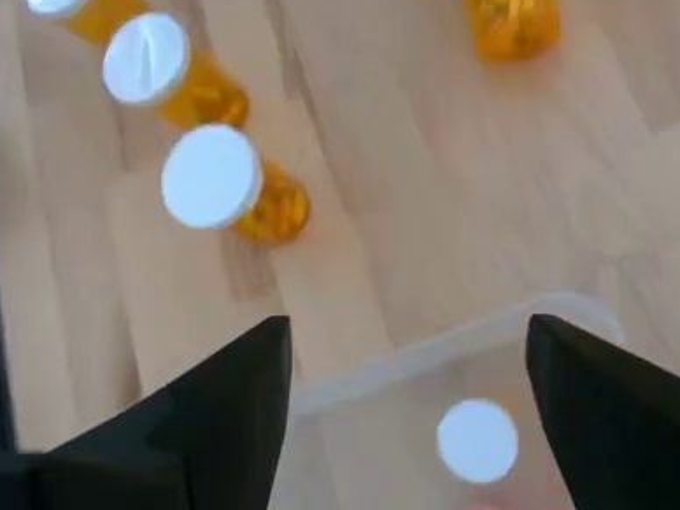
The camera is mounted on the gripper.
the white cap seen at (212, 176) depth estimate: 0.23 meters.
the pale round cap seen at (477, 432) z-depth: 0.19 meters.
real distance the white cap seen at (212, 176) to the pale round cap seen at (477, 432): 0.14 meters.
